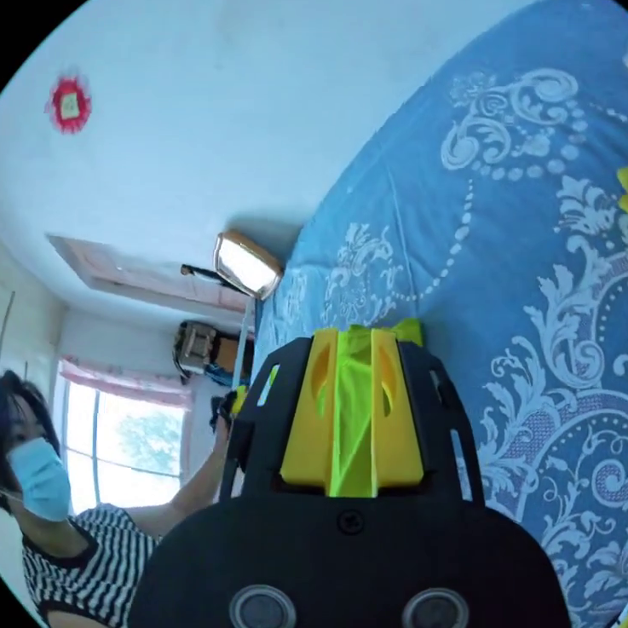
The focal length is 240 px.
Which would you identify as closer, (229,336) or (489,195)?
(489,195)

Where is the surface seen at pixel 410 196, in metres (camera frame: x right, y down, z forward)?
(0.156, -0.204, 0.360)

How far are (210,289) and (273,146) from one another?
1628mm

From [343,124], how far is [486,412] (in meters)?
0.699

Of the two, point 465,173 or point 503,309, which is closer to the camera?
point 503,309

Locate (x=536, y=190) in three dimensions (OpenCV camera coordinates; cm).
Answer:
(21.3, -13.3, 15.3)

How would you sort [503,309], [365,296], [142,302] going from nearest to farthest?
[503,309] → [365,296] → [142,302]

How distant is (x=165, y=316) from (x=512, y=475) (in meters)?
3.144

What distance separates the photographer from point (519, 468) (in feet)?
0.383

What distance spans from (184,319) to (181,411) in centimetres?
140.4

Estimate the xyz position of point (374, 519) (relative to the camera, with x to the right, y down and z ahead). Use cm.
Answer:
(1.2, 4.5, 3.9)

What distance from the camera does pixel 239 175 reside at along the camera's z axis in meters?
0.771

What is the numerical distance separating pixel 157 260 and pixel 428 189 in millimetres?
1870

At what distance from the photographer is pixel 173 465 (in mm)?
2818

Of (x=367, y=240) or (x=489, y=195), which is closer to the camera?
(x=489, y=195)

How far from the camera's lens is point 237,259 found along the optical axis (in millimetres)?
1190

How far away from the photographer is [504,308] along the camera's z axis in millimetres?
174

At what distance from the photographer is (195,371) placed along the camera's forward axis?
262.6 cm

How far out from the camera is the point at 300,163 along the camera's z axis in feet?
2.274

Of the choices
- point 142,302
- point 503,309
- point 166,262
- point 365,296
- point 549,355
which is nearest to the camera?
point 549,355

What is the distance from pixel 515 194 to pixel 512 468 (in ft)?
0.881

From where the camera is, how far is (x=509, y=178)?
18.5cm

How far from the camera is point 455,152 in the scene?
27.1cm
